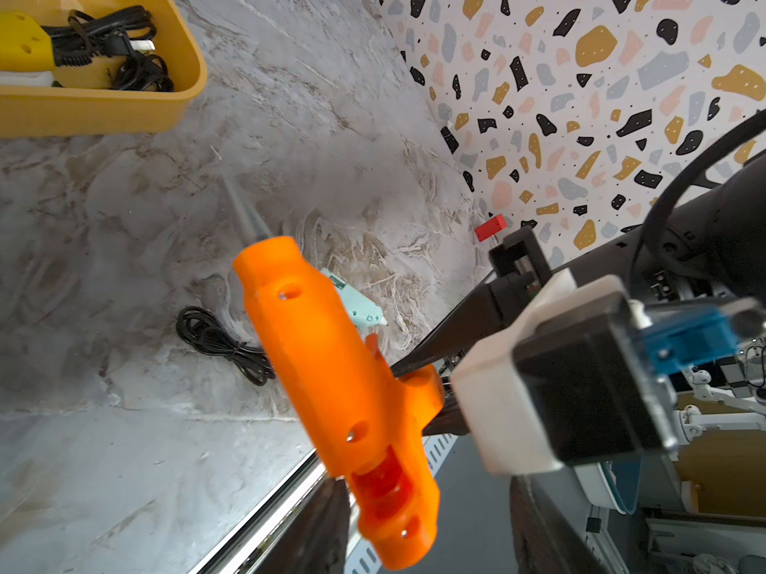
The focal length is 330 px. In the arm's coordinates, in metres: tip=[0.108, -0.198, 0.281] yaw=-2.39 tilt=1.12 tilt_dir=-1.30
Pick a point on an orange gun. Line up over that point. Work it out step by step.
Orange gun: pixel (365, 413)
Going straight down, the gripper lands at: (406, 492)
Gap right in the picture ≈ -0.018 m
Gap up in the picture ≈ 0.019 m
Picture right, in the arm's axes = (cos(yaw), sin(yaw)) = (cos(-2.39), sin(-2.39)) = (-0.731, -0.683)
Picture up, in the arm's axes = (-sin(yaw), cos(yaw)) = (0.683, -0.731)
Move = gap right × picture right + gap up × picture up = -0.018 × (-0.731, -0.683) + 0.019 × (0.683, -0.731) = (0.026, -0.002) m
Goal = tip + move = (0.108, -0.198) + (0.026, -0.002) = (0.134, -0.200) m
Length of the move = √(0.026² + (-0.002)²) = 0.026 m
Lined up before moving (within 0.02 m)? 0.026 ≥ 0.02, so no
